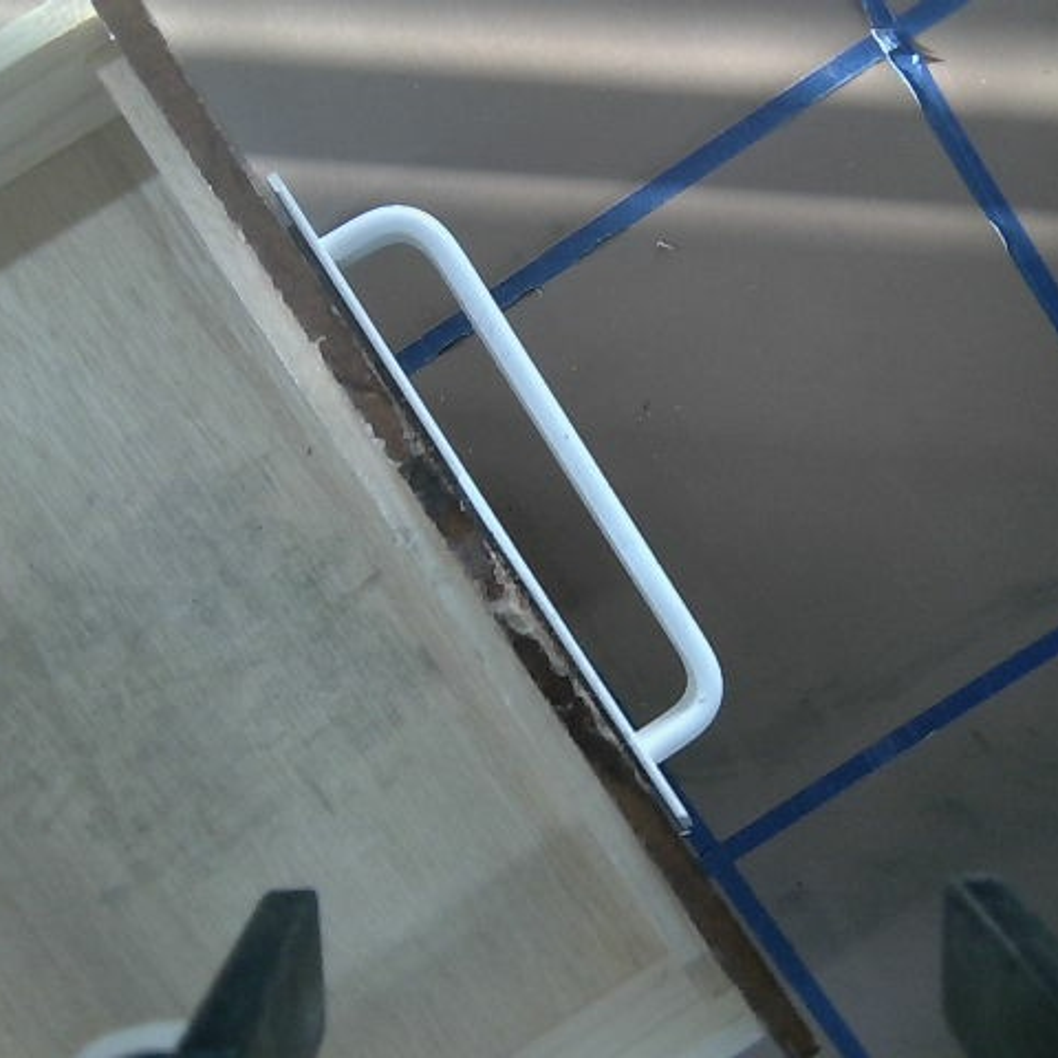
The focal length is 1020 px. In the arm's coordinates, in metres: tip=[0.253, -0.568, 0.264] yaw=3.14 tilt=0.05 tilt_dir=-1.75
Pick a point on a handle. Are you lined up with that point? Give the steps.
Handle: at (395, 225)
Where the gripper would land: (599, 752)
Gap right in the picture ≈ -0.048 m
Gap up in the picture ≈ 0.132 m
Picture right, in the arm's axes = (cos(yaw), sin(yaw)) = (cos(3.14), sin(3.14)) = (-1.000, 0.002)
Picture up, in the arm's axes = (-sin(yaw), cos(yaw)) = (-0.002, -1.000)
Move = gap right · picture right + gap up · picture up = -0.048 · (-1.000, 0.002) + 0.132 · (-0.002, -1.000) = (0.048, -0.132) m
New position = tip + move = (0.253, -0.568) + (0.048, -0.132) = (0.301, -0.700) m
Distance to move = √(0.048² + (-0.132)²) = 0.140 m
Lined up (within 0.02 m)? 0.140 ≥ 0.02, so no
